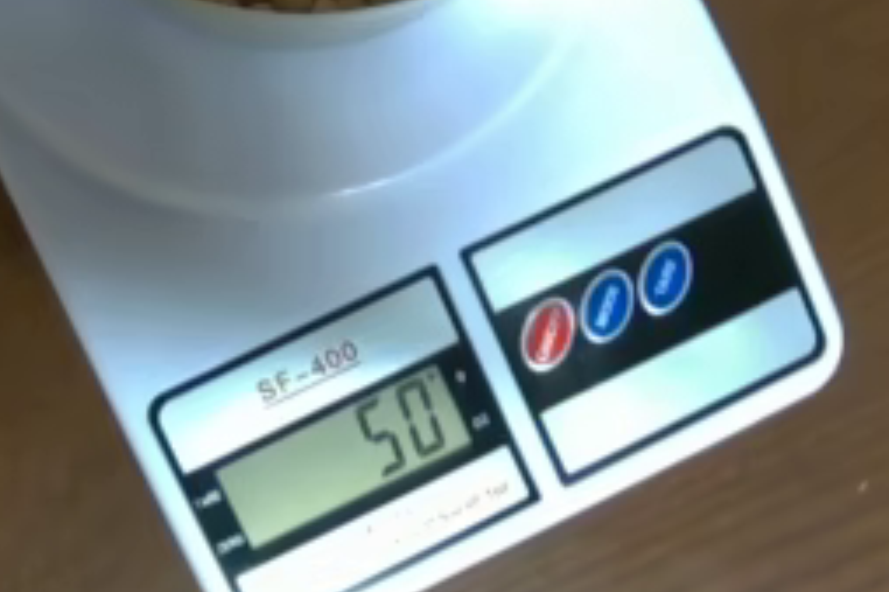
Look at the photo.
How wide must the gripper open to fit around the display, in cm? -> 1.8 cm.
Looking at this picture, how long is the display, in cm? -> 5.2 cm.
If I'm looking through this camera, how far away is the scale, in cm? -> 23.9 cm.
